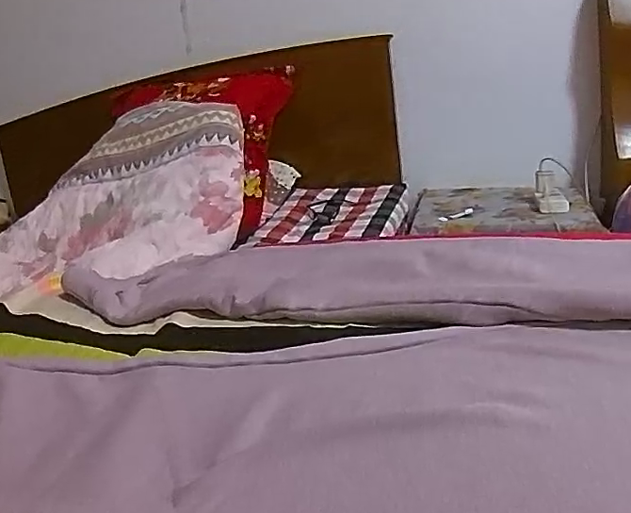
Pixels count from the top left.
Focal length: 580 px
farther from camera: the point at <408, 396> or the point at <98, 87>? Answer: point at <98, 87>
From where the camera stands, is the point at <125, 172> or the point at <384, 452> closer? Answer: point at <384, 452>
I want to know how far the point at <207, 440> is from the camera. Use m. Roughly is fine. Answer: 0.3
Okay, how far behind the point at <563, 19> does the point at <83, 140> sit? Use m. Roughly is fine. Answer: 0.4
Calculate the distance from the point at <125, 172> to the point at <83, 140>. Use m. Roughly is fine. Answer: 0.5
